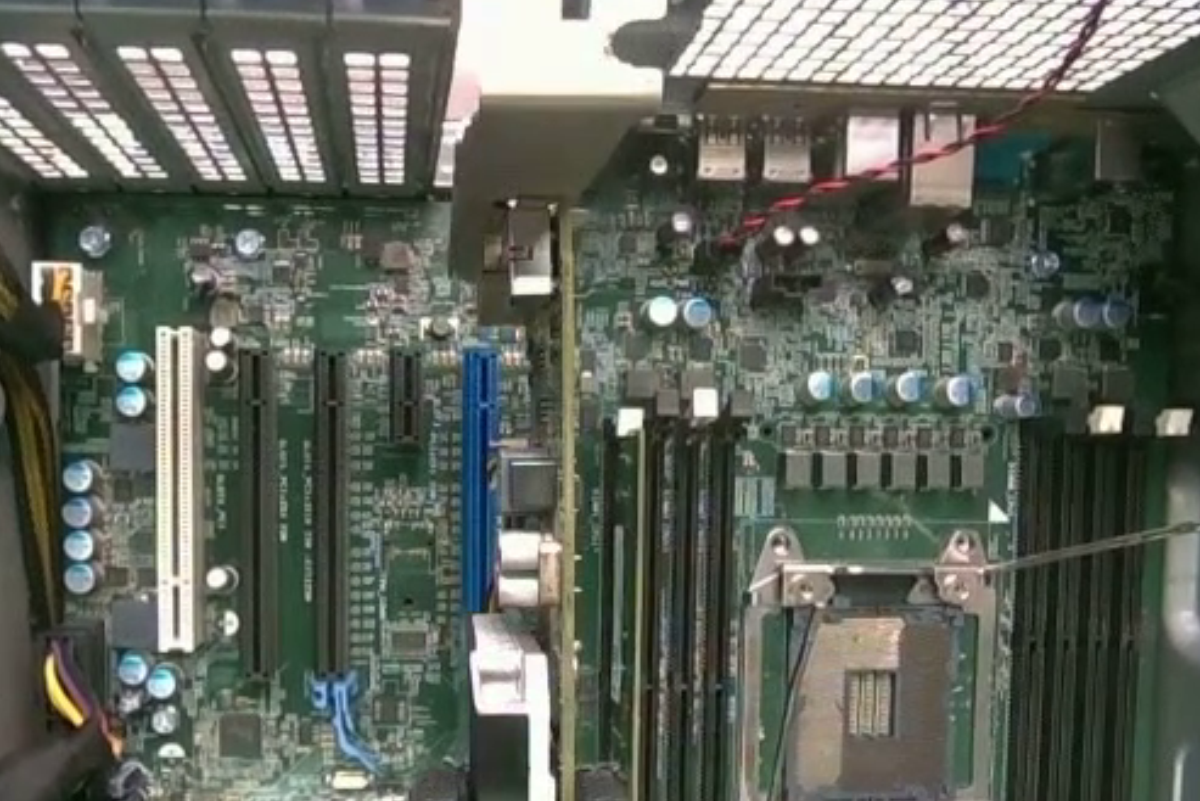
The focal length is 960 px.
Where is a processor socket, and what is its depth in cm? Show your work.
Position in the image: (872, 702)
Edge pixels: (739, 698), (992, 705)
Apparent span = √((992 − 739)² + (705 − 698)²) = 253 px
Physical span ≈ 7.9 cm
Depth = focal length × physical span / apparent span = 960 × 7.9 / 253 = 30.0 cm
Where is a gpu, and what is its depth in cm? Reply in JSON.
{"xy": [512, 717], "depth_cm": 13.2}
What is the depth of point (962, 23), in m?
0.204
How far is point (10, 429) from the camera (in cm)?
24.7
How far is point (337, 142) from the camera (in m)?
0.223
